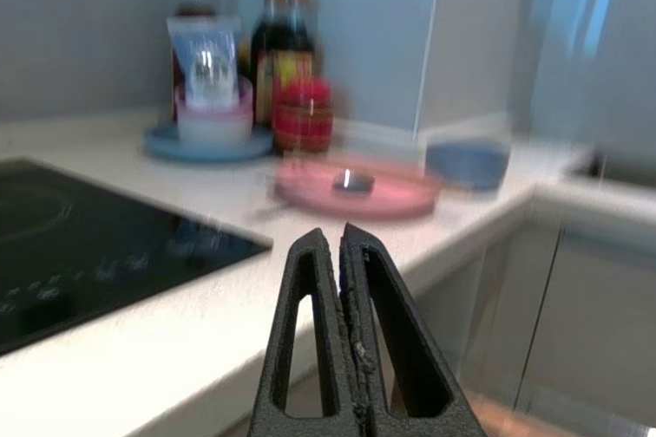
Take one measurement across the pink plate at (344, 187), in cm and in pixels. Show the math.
True span ≈ 18.6 cm
Endpoints: (275, 181), (437, 196)
Apparent span = sqrt((437 - 275)^2 + (196 - 181)^2) = 163 px
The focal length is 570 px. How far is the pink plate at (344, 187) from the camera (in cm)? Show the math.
Distance = focal length * true span / apparent span = 570 * 18.6 / 163 = 65.0 cm
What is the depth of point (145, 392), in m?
0.302
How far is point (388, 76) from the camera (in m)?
0.860
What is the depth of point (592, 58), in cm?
126.5
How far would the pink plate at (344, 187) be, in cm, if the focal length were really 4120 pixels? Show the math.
Distance = focal length * true span / apparent span = 4120 * 18.6 / 163 = 470.1 cm
